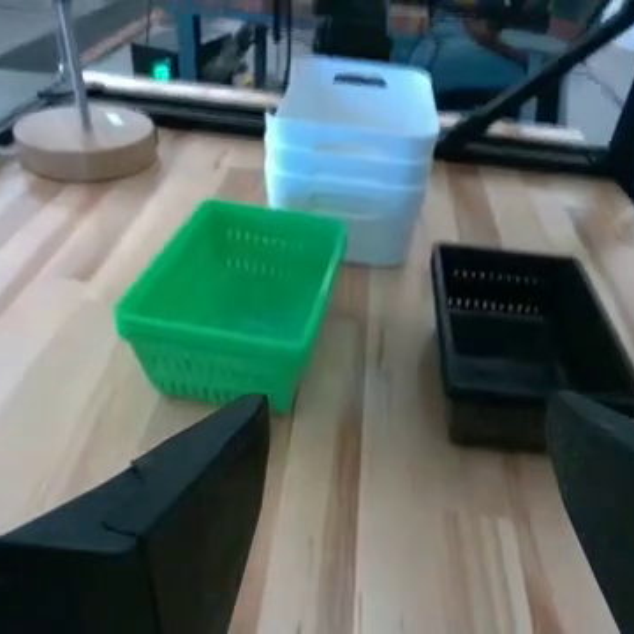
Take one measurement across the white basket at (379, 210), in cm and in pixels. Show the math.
True span: about 12.3 cm
Edge pixels: (271, 205), (413, 228)
Span in pixels = sqrt((413 - 271)^2 + (228 - 205)^2) = 144 px
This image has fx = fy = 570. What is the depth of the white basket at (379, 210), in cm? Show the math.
Distance from the camera = focal length * true span / span in pixels = 570 * 12.3 / 144 = 48.7 cm
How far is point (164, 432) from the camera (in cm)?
34.7
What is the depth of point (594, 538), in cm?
9.0
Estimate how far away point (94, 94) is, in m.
0.748
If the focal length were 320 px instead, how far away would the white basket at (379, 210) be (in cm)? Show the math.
Distance from the camera = focal length * true span / span in pixels = 320 * 12.3 / 144 = 27.3 cm
